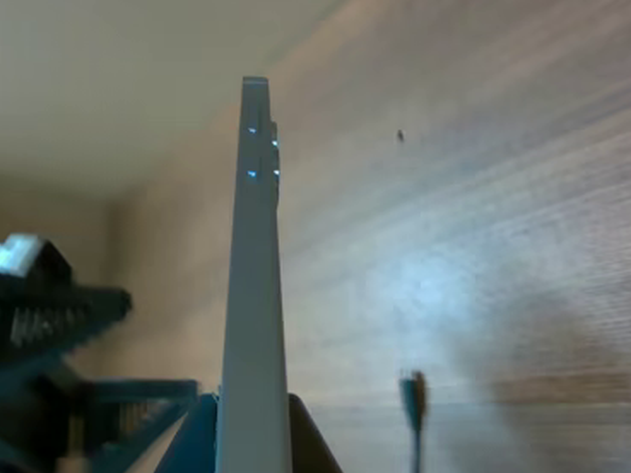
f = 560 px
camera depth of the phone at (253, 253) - 4in
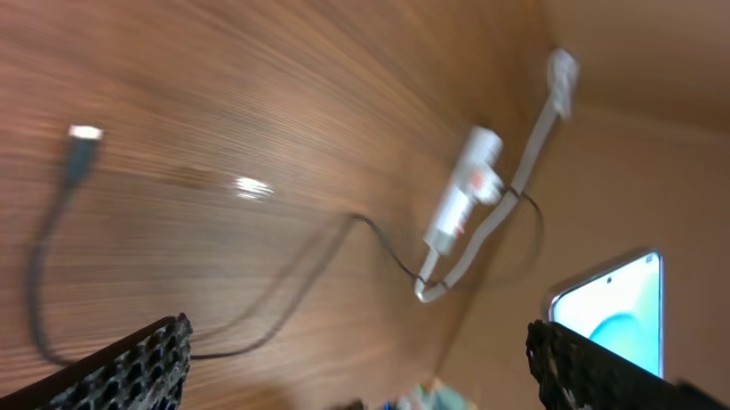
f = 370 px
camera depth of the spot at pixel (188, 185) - 10in
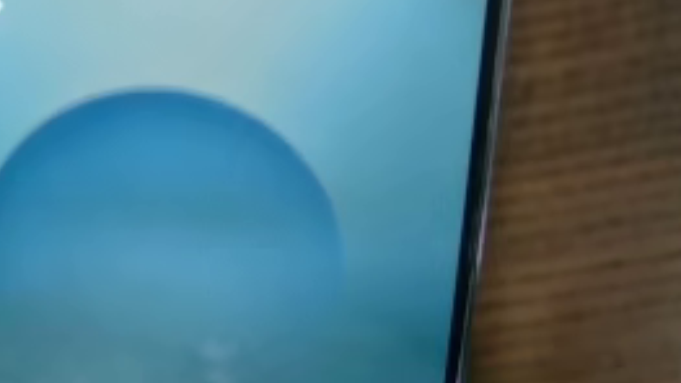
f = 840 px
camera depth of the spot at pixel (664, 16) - 4in
